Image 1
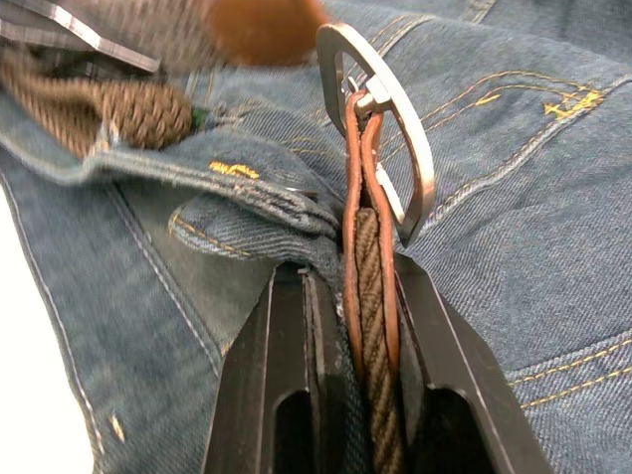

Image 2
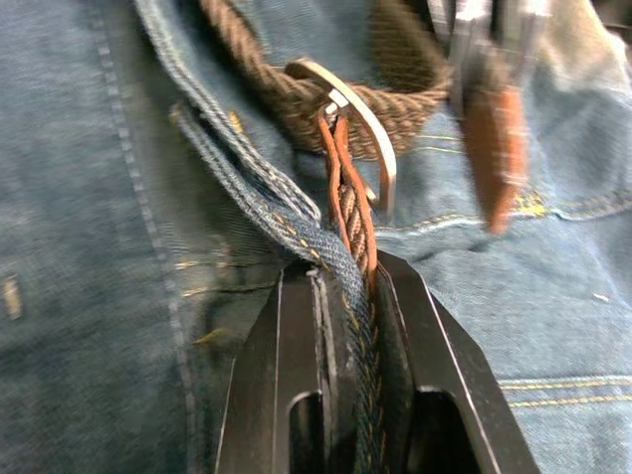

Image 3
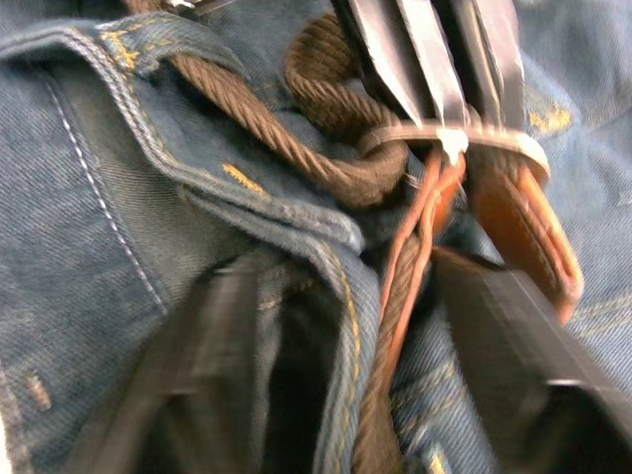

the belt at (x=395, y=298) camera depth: 7.7cm
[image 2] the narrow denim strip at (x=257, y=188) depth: 9.2cm
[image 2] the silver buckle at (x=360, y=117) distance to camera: 9.8cm
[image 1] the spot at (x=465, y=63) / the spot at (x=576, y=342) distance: 12.7cm
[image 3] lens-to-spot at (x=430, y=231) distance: 8.6cm
